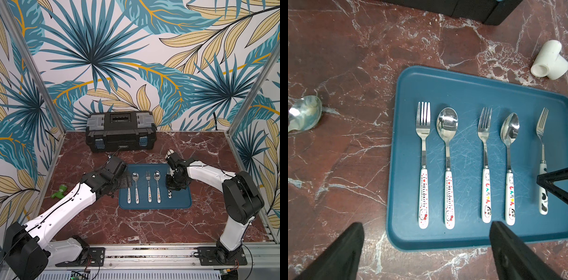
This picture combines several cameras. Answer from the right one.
Is the blue tray @ (469,84) positioned less than 10 cm from the arm's fingertips? -> No.
the white pipe fitting @ (549,60) or the Hello Kitty fork @ (423,169) closer to fingers -> The Hello Kitty fork.
Looking at the image, is the matching cow-patterned spoon @ (304,113) situated on the gripper's left or right? -> Left.
What is the projected distance from the fingertips to the matching cow-patterned spoon @ (304,113) along the approach direction? -> 13.0 cm.
